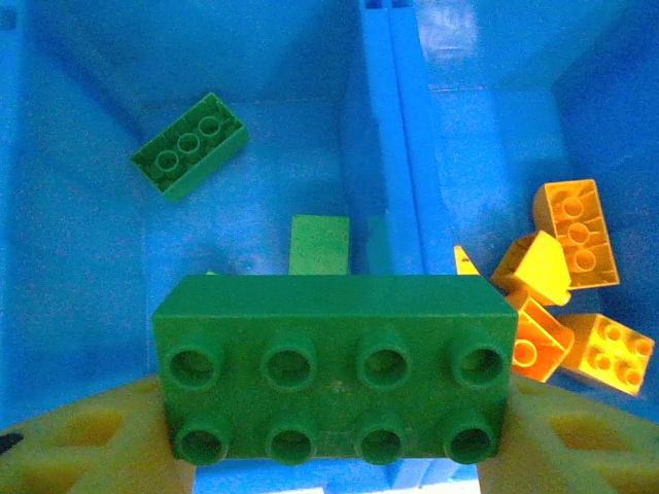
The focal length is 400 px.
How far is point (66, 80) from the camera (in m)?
0.177
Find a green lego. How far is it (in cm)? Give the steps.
Pixel: (286, 369)
Edges: (160, 369), (509, 369)
Span in pixels = 509 - 160 = 349 px
Real span: about 6.0 cm
Depth = focal length * real span / span in pixels = 400 * 6.0 / 349 = 6.9 cm
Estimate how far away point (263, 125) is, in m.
0.260
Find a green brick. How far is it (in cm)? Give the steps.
Pixel: (319, 237)
Edges: (291, 244), (348, 246)
Span in pixels = sqrt((348 - 291)^2 + (246 - 244)^2) = 57 px
Real span: about 3.1 cm
Depth = focal length * real span / span in pixels = 400 * 3.1 / 57 = 21.8 cm
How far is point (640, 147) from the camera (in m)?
0.209
